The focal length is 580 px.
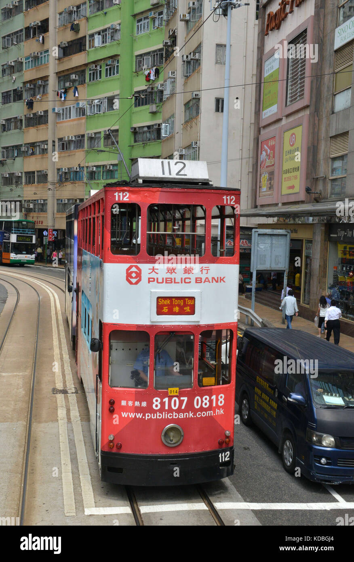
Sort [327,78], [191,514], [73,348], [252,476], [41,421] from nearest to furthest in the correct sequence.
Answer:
[191,514] → [252,476] → [41,421] → [73,348] → [327,78]

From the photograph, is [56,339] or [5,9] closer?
[56,339]

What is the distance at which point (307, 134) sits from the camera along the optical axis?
2236 cm

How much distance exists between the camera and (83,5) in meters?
50.2

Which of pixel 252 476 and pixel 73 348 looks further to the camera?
pixel 73 348

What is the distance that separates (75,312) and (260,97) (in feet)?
58.7

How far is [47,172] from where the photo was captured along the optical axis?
55.8 metres

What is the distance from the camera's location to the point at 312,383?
27.3 feet

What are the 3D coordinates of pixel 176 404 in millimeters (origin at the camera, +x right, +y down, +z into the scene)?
(-7, 1523, 7184)

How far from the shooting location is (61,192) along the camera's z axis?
54.0 meters

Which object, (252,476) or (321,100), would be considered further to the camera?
(321,100)

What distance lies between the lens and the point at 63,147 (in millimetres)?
53250

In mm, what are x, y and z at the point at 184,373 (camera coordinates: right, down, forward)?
(98, 1149, 7246)

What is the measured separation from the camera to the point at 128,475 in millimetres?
7180

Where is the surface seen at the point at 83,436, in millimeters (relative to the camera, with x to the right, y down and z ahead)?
(-1610, 2656, 9977)

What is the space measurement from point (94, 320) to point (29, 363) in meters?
7.05

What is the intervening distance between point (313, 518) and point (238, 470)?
1.70 metres

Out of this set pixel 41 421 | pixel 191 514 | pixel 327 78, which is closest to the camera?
pixel 191 514

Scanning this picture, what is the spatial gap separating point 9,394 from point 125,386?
578 cm

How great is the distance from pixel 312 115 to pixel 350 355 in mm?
14868

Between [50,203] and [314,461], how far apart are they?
2014 inches

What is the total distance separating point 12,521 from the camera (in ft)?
22.4

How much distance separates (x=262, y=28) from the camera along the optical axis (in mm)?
27953
